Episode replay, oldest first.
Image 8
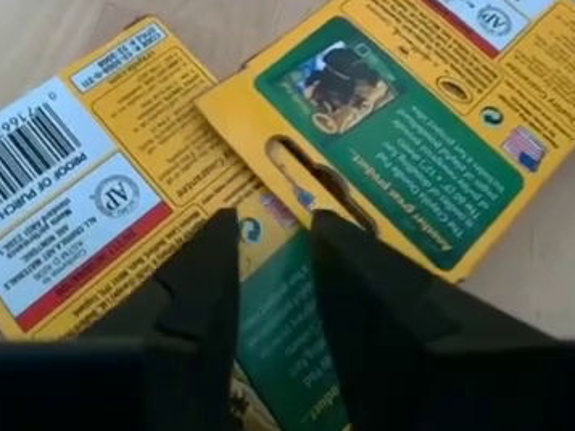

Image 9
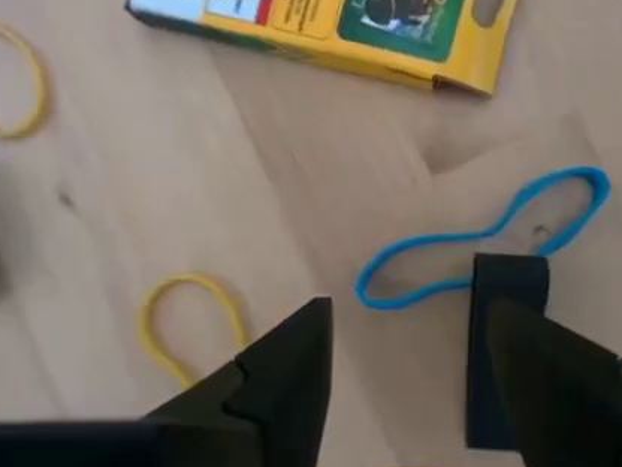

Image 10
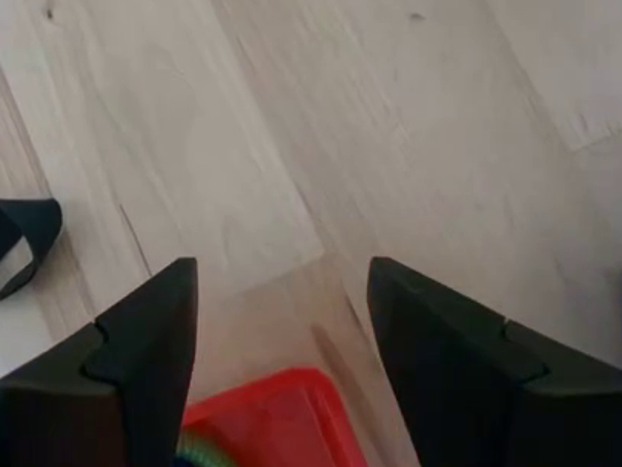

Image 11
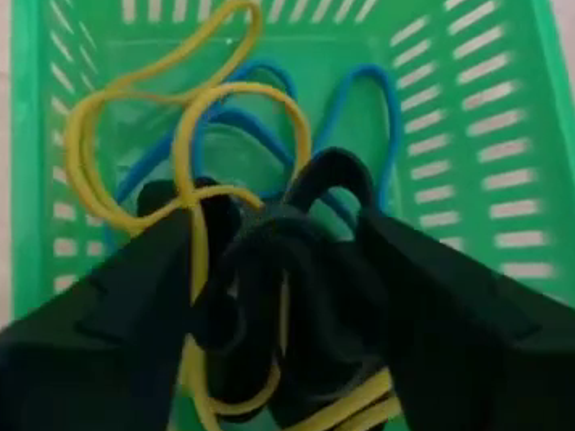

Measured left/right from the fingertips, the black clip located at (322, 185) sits 1.2 cm to the right.
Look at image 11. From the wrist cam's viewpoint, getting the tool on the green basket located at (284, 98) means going up.
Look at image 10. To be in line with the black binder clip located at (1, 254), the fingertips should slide 11.2 cm to the left.
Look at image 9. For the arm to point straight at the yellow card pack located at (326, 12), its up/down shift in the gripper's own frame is 6.7 cm up.
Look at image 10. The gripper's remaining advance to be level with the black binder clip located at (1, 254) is 9.2 cm.
